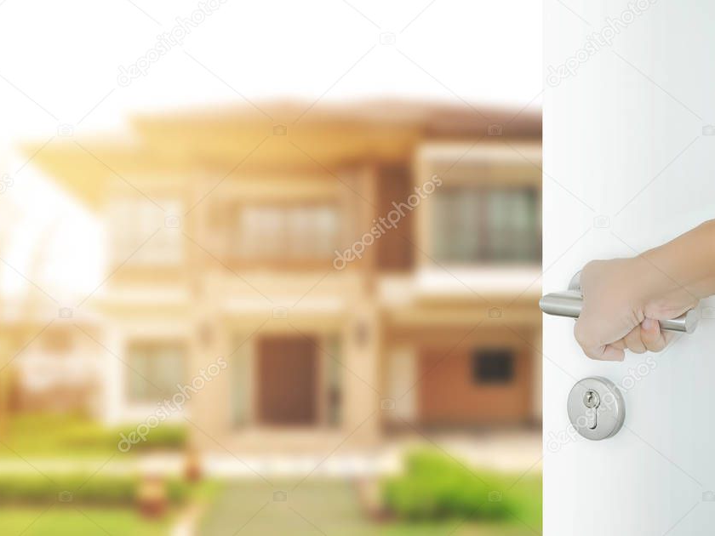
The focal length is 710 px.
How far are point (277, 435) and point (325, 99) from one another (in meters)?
4.84

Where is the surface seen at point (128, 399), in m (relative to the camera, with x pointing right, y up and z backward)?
(-3.08, -1.77, -9.50)

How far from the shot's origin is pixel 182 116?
9.04 meters

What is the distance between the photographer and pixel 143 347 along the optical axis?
29.8 feet

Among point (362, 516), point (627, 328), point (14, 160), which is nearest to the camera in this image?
point (627, 328)

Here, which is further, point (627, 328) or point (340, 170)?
point (340, 170)

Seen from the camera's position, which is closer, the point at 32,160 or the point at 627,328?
the point at 627,328

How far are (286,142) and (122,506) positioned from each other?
220 inches

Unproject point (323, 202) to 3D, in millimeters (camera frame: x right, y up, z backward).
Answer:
(-446, 840, -9156)

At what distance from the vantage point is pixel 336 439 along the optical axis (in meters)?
9.09

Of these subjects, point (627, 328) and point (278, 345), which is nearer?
point (627, 328)

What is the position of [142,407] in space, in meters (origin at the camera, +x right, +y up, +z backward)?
(-2.87, -1.87, -9.43)

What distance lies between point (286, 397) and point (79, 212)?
3.72 meters

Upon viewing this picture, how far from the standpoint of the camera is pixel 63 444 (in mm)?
9459

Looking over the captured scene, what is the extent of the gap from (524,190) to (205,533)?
597 centimetres

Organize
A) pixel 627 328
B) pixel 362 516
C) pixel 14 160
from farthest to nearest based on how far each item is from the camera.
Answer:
pixel 14 160 > pixel 362 516 > pixel 627 328

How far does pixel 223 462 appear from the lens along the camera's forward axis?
9314 mm

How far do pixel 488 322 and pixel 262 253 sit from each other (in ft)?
10.8

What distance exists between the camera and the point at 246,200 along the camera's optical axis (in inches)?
356

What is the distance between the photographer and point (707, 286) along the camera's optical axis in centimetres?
24

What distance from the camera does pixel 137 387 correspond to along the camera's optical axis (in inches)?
373

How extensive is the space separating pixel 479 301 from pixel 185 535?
185 inches

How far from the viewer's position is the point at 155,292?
9091 millimetres
